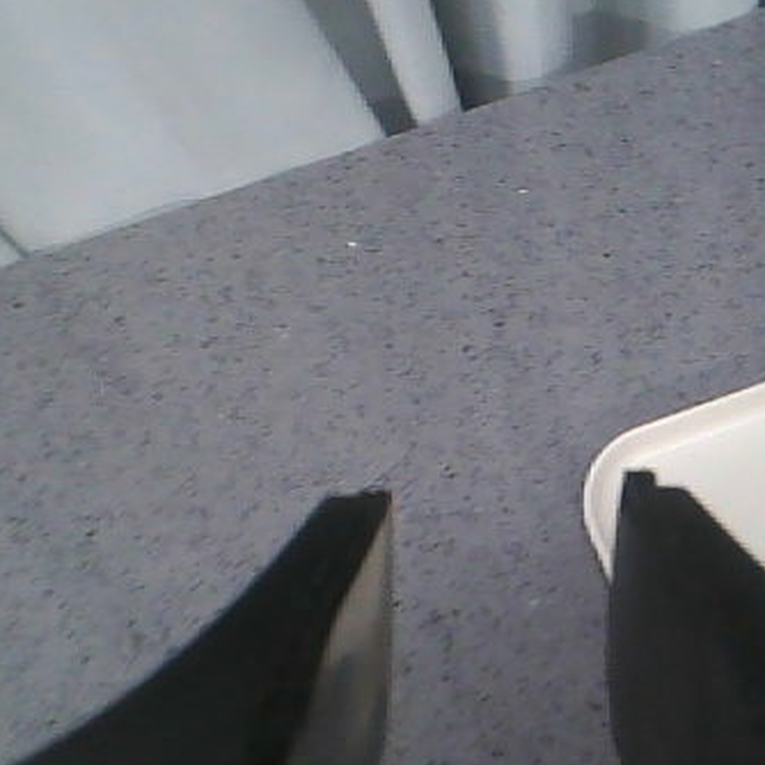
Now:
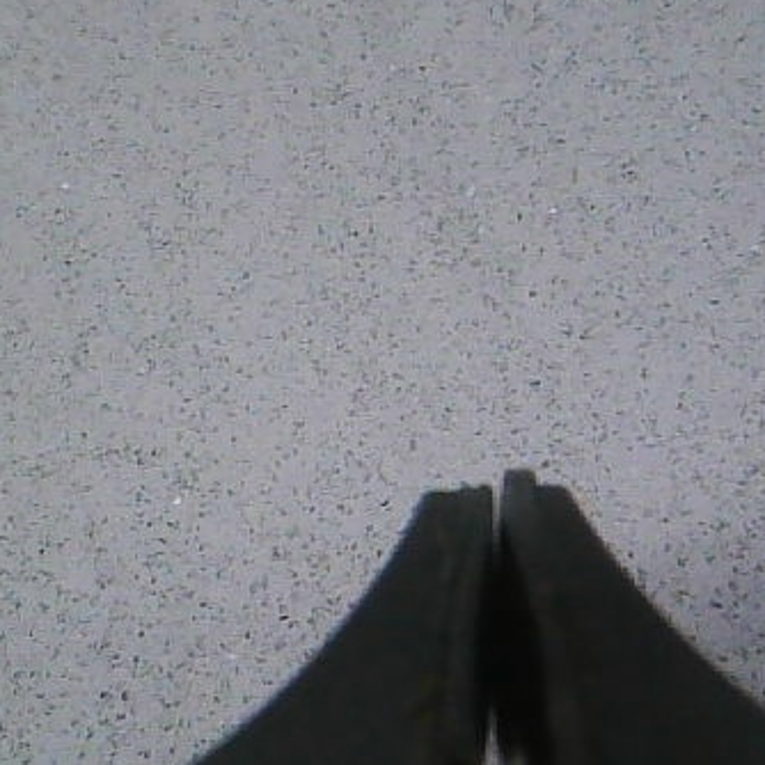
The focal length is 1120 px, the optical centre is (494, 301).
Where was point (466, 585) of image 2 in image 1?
on the gripper
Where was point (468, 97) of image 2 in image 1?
hidden
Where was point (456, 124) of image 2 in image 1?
out of view
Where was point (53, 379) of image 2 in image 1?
out of view
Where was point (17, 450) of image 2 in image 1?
out of view
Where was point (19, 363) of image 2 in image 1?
out of view
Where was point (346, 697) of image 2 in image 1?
on the gripper
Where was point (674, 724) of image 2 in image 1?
on the gripper
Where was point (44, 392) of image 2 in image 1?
out of view
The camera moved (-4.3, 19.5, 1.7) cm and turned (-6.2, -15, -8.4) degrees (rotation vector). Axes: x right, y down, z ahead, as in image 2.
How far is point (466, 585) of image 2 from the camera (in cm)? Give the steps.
In image 1: it moves with the camera, so can't triangulate
Depth: about 9.6 cm
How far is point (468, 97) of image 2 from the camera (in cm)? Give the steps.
In image 1: hidden, so can't triangulate
Depth: about 45.8 cm
